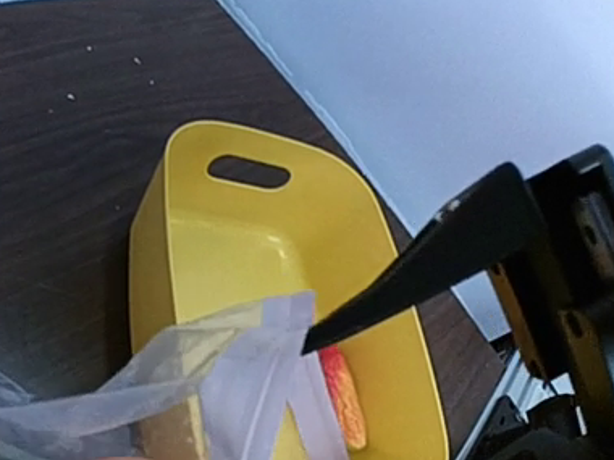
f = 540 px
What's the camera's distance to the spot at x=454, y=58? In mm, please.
658 millimetres
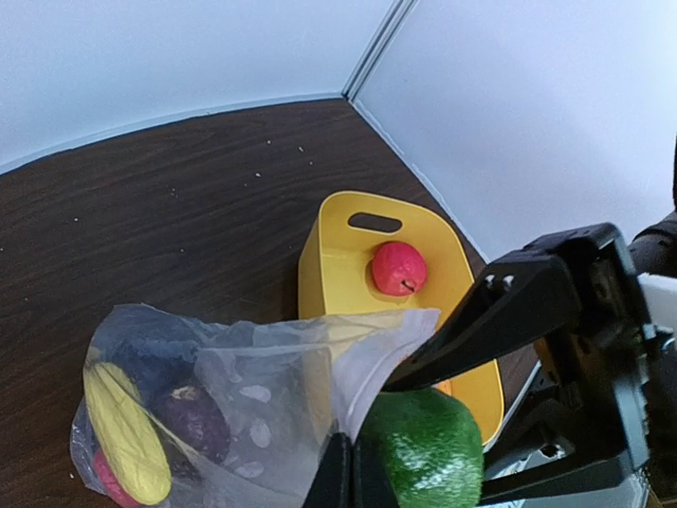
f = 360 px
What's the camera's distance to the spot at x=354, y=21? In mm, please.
606 millimetres
